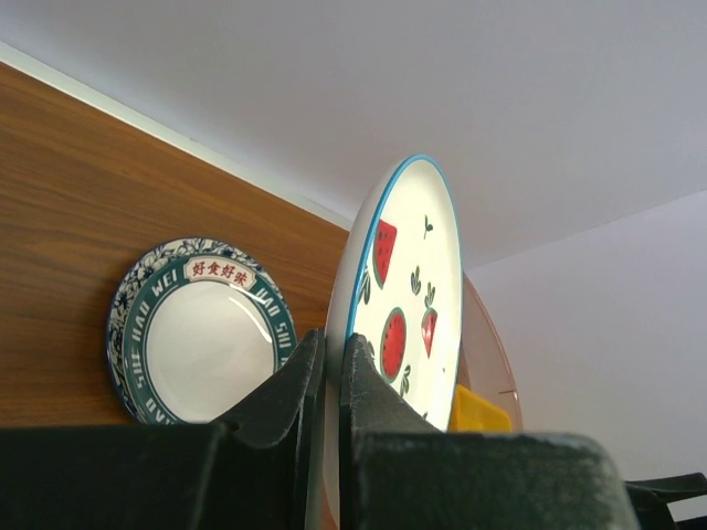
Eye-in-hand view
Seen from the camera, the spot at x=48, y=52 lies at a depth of 395 millimetres.
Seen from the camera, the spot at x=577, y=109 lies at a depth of 560 millimetres.
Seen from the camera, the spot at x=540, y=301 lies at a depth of 947 millimetres.
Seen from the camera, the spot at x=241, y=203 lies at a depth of 543 millimetres.
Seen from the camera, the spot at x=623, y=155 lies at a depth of 671 millimetres.
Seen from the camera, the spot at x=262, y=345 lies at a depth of 465 millimetres.
